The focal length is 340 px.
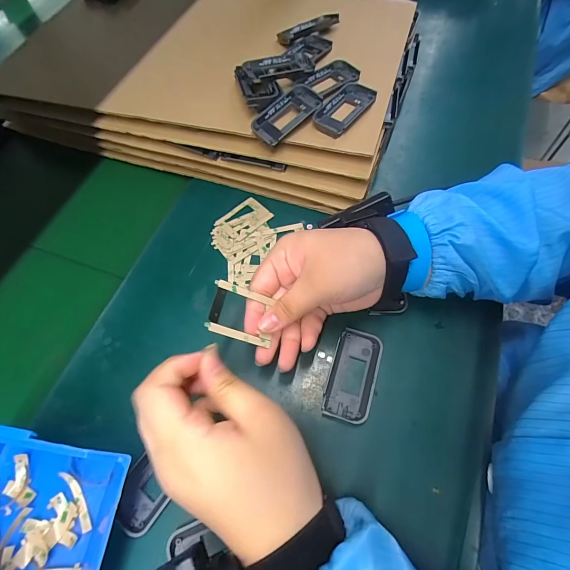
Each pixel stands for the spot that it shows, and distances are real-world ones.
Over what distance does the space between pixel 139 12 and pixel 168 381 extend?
57.8cm

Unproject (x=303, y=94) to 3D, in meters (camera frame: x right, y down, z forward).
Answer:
(0.019, -0.201, 0.357)

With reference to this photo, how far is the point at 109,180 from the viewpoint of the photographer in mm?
445

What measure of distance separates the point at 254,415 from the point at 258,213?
234 millimetres

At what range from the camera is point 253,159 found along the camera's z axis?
1.177ft

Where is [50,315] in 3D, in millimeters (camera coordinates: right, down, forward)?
(-243, 31, 350)

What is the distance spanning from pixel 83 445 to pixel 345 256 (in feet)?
0.841

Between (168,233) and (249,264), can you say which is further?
(168,233)

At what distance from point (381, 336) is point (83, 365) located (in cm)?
27.0

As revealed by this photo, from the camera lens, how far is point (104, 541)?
24.6cm

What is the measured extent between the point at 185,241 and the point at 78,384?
0.557 ft

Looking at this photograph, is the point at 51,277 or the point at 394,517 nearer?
the point at 394,517

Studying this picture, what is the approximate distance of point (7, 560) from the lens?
23.3cm

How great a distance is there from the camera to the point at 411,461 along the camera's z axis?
0.263 m

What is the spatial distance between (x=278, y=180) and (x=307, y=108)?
79 millimetres

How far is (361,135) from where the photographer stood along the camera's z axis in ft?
1.118

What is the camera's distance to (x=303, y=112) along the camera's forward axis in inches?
13.77

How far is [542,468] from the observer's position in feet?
0.643

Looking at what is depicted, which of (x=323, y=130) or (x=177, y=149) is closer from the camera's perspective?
(x=323, y=130)

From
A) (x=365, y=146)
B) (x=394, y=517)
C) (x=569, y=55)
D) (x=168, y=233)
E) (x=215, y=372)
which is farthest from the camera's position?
(x=569, y=55)

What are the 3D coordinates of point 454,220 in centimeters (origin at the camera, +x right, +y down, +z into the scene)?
(12.5, -4.7, 24.9)

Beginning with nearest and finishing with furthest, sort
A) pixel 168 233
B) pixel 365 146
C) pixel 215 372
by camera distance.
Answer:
pixel 215 372 < pixel 365 146 < pixel 168 233

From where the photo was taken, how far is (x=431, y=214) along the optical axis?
26.1cm
